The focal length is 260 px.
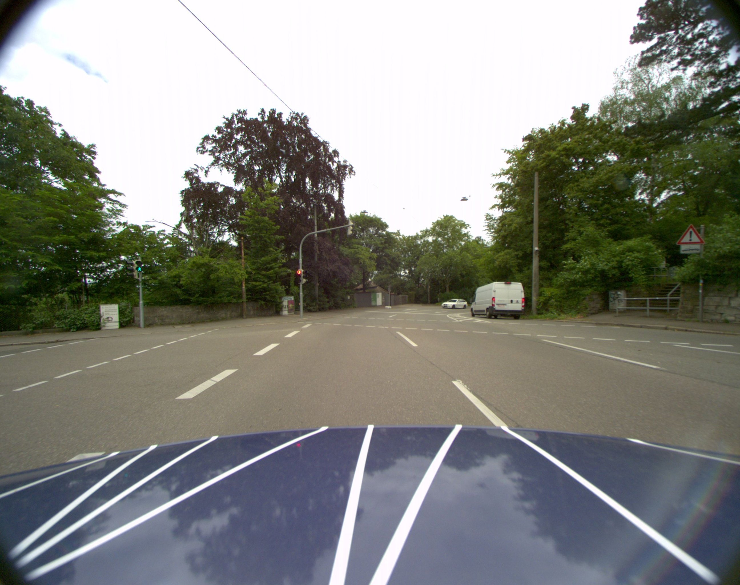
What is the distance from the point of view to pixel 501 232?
21.3m

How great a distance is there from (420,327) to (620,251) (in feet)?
37.8

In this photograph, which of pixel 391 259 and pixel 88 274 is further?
pixel 391 259

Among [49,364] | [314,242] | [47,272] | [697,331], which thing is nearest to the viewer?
[49,364]

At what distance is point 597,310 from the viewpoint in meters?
14.3

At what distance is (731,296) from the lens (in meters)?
9.01

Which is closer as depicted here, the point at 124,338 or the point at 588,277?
the point at 124,338

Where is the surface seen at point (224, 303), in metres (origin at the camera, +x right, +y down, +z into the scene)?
(-8.66, 0.48, 15.33)

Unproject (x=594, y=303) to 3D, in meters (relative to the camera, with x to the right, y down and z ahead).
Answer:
(12.32, 0.45, 14.35)

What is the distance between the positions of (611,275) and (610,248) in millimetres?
2634

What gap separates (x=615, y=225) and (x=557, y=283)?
650 centimetres

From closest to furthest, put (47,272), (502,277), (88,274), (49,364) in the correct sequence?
(49,364), (47,272), (88,274), (502,277)

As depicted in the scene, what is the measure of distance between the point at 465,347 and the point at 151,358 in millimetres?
9168

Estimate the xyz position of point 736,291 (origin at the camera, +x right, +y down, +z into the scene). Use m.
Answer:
(12.48, -0.15, 8.88)

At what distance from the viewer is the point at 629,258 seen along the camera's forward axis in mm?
13430

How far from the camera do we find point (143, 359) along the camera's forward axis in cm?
733

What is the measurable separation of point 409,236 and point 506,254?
3795 centimetres

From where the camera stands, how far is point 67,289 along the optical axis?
12.3 metres

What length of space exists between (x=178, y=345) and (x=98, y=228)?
27.9ft

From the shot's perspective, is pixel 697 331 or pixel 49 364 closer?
pixel 49 364

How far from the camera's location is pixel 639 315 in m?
13.5

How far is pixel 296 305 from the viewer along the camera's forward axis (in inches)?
828

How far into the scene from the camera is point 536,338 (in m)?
9.31
